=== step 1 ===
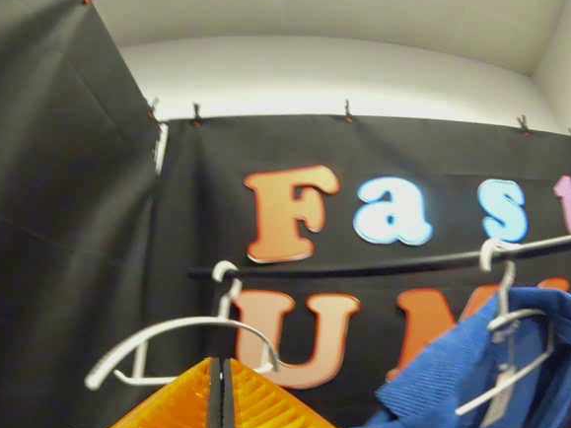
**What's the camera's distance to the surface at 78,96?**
580 mm

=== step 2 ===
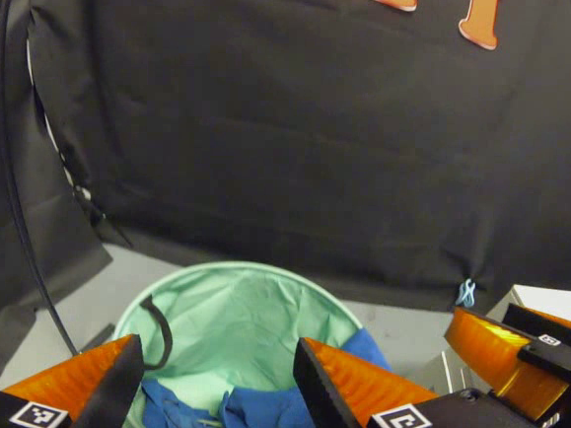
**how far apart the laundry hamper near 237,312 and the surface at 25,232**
384 mm

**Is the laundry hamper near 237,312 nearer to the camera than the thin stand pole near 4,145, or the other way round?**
The thin stand pole

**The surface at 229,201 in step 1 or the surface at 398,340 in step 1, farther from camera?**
The surface at 229,201 in step 1

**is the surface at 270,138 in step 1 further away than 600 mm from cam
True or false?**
True

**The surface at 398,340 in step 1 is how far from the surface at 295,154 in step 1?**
742 mm

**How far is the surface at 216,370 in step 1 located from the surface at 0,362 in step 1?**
494 mm

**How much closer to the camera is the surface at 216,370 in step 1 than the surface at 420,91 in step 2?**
562 mm

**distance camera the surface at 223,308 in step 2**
509 mm

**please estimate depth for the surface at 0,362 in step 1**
294 mm

